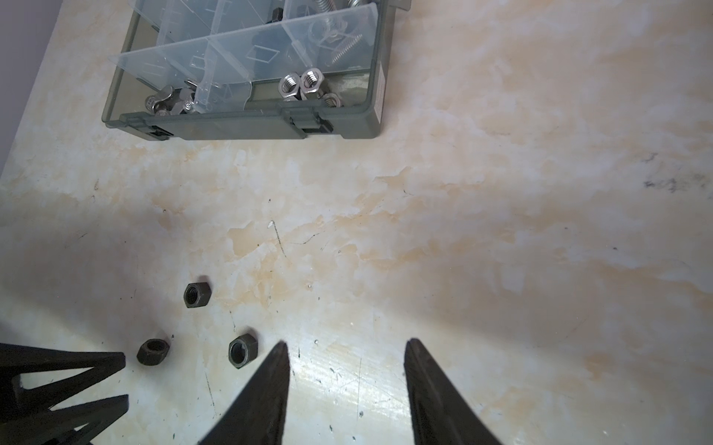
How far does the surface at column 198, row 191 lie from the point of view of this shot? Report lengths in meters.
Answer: ~0.267 meters
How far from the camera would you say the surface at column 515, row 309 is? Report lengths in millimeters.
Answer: ~156 millimeters
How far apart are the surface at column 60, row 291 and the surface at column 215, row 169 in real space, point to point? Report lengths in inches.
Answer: ~10.6 inches
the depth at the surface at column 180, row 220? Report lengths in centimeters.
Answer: ~26.8 centimeters
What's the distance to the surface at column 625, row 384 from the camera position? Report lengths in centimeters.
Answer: ~13.4 centimeters
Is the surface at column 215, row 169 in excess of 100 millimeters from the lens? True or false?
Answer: true
